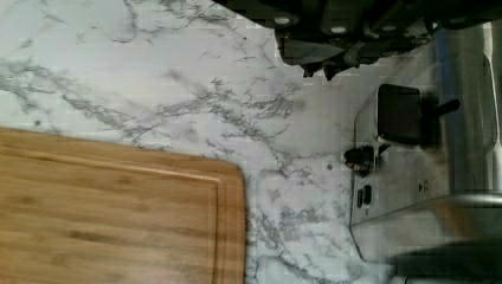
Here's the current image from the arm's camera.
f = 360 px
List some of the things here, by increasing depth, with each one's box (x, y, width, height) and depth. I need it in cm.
- silver toaster: [346, 21, 156, 257]; 22.6 cm
- wooden cutting board: [0, 128, 245, 156]; 31.8 cm

